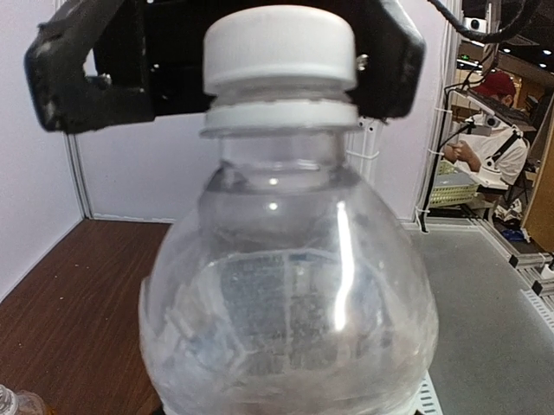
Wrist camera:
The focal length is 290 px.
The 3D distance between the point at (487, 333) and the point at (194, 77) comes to 0.584 m.
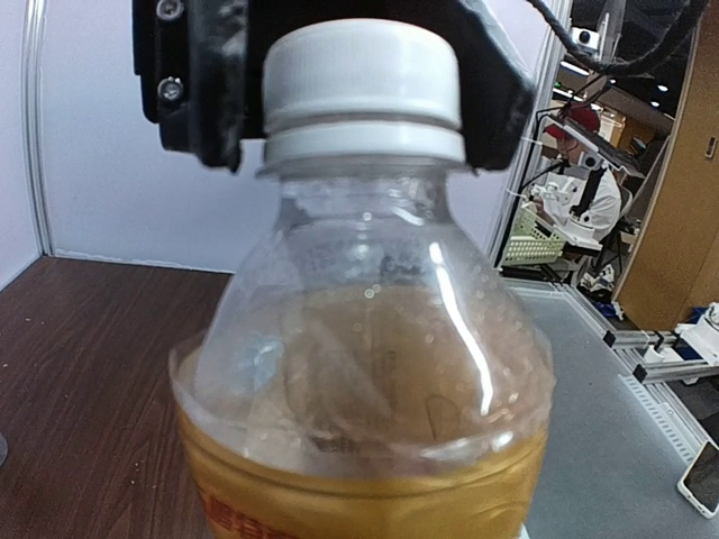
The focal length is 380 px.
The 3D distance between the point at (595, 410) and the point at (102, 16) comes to 1.099 m.
